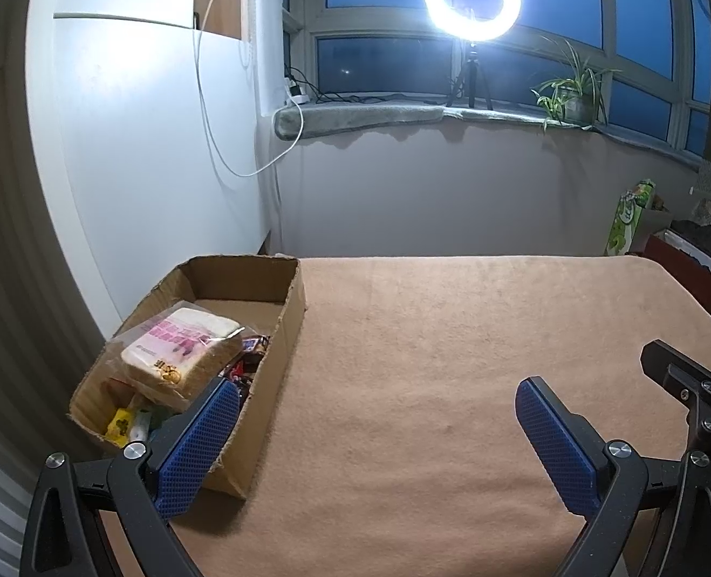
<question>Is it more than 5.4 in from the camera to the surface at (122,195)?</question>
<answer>yep</answer>
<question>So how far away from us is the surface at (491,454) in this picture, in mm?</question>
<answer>222 mm</answer>
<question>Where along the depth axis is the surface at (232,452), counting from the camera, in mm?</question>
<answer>186 mm</answer>
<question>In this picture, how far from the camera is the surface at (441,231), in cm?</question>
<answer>88.1 cm</answer>
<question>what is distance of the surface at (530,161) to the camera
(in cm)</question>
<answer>75.9 cm</answer>
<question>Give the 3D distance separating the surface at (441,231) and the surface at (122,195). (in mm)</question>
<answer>771 mm</answer>
